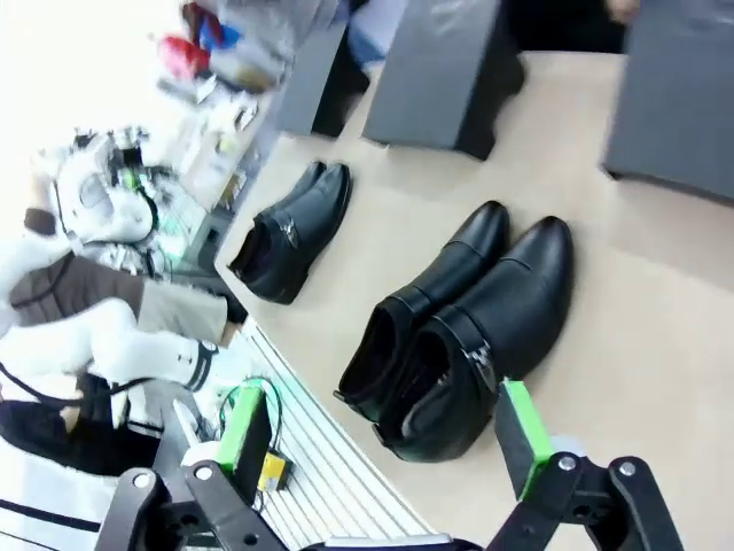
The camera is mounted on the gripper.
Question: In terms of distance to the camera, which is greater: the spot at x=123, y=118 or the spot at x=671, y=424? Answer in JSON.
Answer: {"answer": "spot at x=123, y=118"}

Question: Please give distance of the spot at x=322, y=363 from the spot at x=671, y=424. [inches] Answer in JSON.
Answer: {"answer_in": 18}

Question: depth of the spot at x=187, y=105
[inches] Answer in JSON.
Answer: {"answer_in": 113}

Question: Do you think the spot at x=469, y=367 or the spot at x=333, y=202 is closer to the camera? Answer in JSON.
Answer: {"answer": "spot at x=469, y=367"}

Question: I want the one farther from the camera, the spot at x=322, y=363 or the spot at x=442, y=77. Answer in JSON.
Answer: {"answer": "spot at x=322, y=363"}

